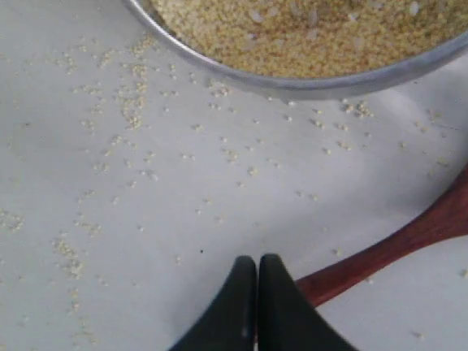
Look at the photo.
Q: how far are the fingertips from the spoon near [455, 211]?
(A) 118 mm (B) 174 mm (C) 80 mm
C
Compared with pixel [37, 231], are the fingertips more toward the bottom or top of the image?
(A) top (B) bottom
B
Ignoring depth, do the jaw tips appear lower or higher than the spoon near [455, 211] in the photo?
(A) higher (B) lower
B
